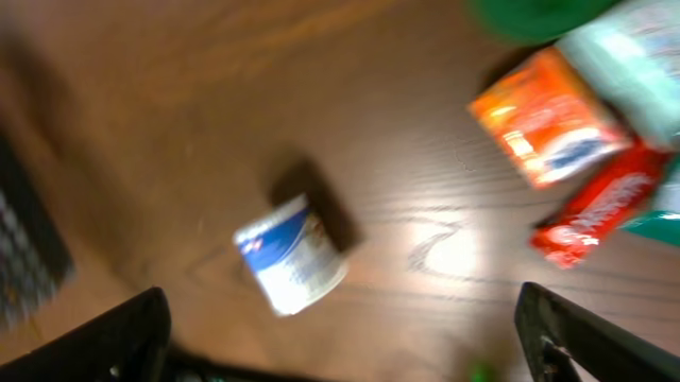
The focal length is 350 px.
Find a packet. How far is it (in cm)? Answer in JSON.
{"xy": [550, 125], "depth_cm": 20.5}
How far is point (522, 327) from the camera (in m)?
0.092
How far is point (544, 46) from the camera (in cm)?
21.7
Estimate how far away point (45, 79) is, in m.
0.468
